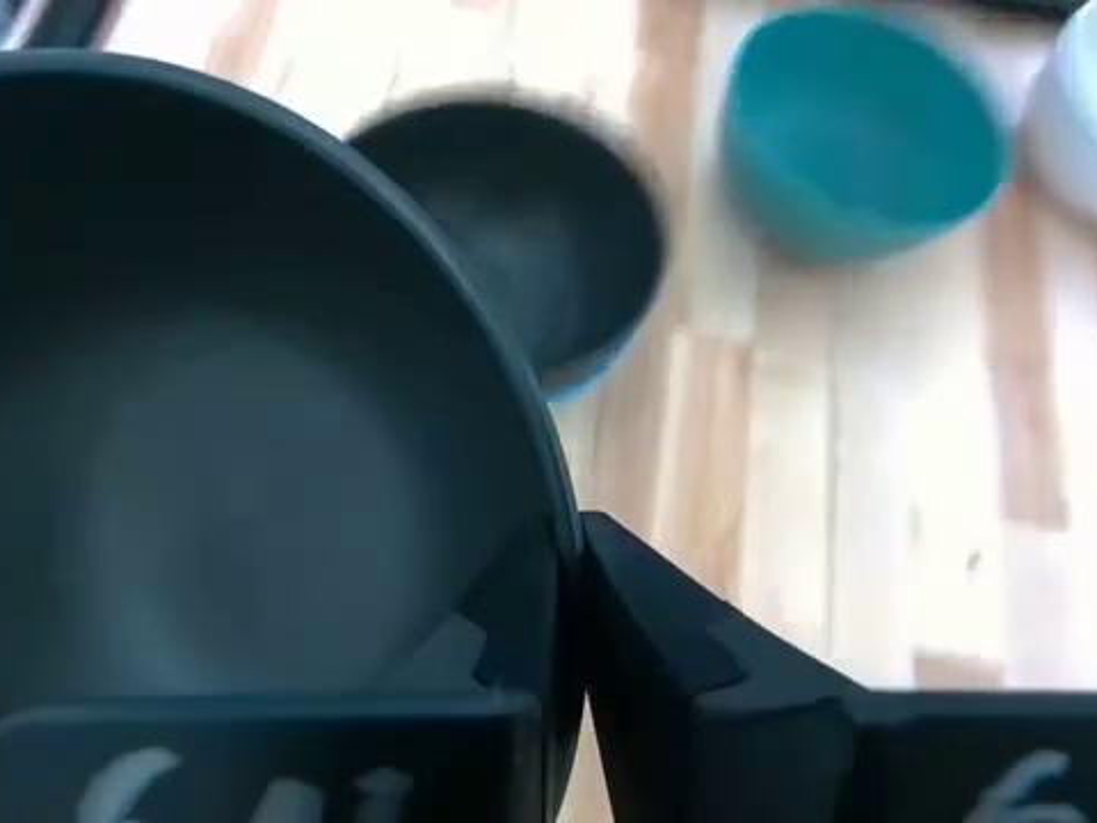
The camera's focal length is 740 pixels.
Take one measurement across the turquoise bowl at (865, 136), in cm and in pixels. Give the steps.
Real size: about 15.0 cm
Edge pixels: (721, 136), (1009, 136)
Apparent size = 1009 - 721 = 288 px
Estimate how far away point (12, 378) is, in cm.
13.6
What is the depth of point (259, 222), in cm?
12.1
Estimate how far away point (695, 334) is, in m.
0.40
